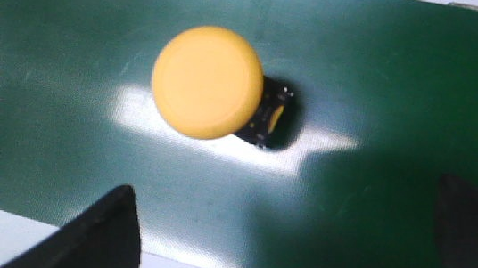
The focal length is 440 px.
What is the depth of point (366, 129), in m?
0.207
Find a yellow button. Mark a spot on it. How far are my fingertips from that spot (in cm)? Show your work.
Where the fingertips would meet: at (293, 215), depth ≈ 11.7 cm
Yellow button: at (206, 81), depth ≈ 14.2 cm
Forward = object depth − fingertip depth = 14.2 − 11.7 = 2.5 cm
Right of the fingertips ≈ -2.7 cm
Down from the fingertips ≈ -3.6 cm
Distance = √(forward² + right² + down²) = √(2.5² + (-2.7)² + (-3.6)²) = 5.1 cm
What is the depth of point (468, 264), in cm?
9.7
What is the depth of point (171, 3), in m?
0.229
